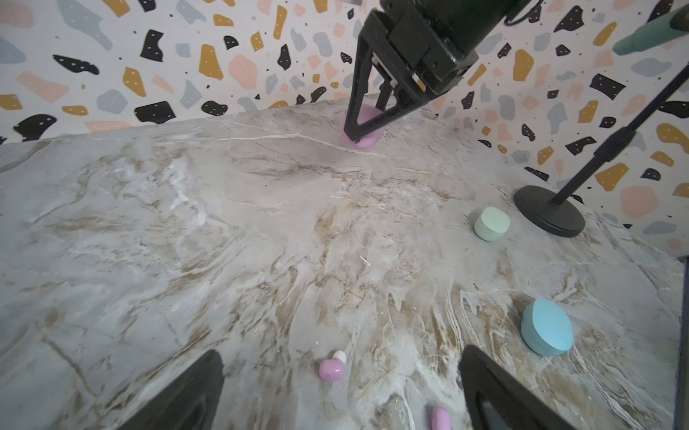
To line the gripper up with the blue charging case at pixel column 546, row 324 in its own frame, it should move 22.7 cm right and 11.7 cm down.
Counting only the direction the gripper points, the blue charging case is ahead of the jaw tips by 12.4 cm.
